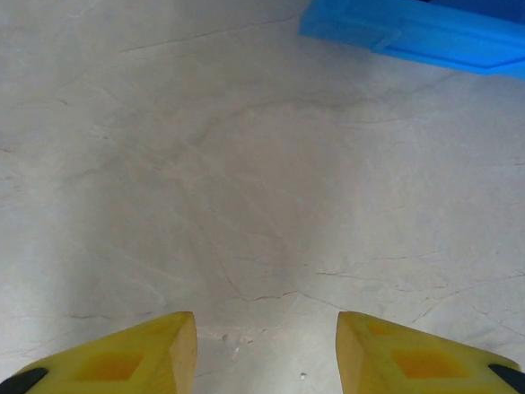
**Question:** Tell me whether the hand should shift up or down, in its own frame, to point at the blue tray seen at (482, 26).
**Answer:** You'd move up.

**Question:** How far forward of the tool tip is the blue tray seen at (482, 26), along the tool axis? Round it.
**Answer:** Close to 0.11 m.

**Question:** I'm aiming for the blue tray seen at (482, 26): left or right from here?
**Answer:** Right, no doubt.

